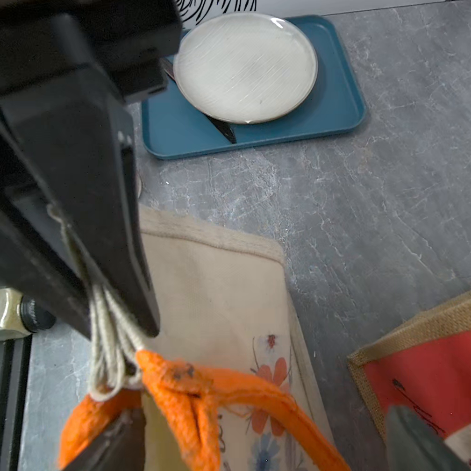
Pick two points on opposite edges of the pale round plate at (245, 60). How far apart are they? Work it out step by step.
Actual size ≈ 20.4 cm
Edges: (174, 68), (317, 68)
Size in the image = 317 − 174 = 143 px
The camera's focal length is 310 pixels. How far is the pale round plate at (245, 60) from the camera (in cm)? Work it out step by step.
Depth = focal length × actual size / size in the image = 310 × 20.4 / 143 = 44.2 cm
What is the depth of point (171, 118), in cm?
43.7
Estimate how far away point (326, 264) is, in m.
0.36
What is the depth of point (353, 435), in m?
0.30
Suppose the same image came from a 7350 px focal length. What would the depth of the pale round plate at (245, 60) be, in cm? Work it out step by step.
Depth = focal length × actual size / size in the image = 7350 × 20.4 / 143 = 1048.5 cm
